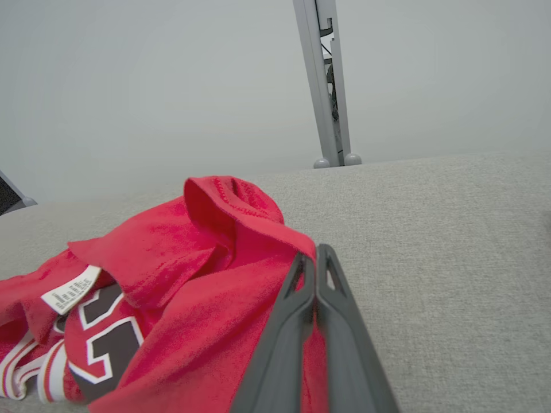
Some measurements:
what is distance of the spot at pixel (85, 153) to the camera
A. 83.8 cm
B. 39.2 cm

A

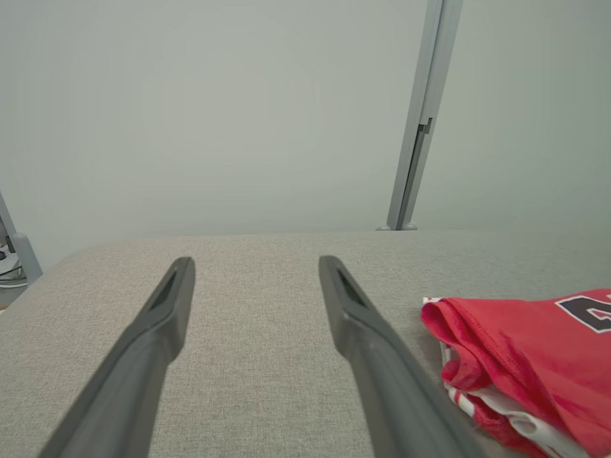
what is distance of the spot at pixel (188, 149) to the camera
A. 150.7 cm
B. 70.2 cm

B

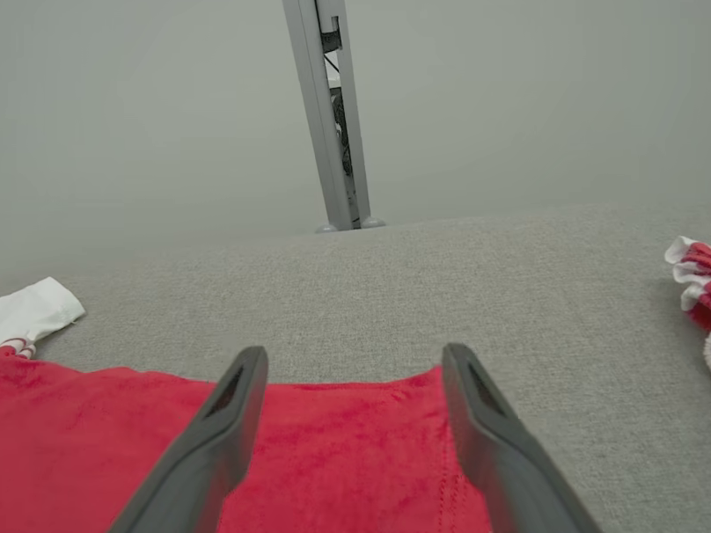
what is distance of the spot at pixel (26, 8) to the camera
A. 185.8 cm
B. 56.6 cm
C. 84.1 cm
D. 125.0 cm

B

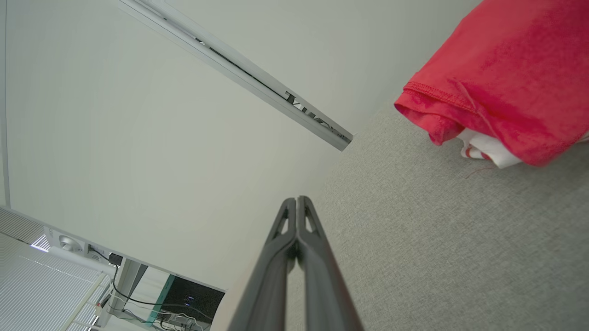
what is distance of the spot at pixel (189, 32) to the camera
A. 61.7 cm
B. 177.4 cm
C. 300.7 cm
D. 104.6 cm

A

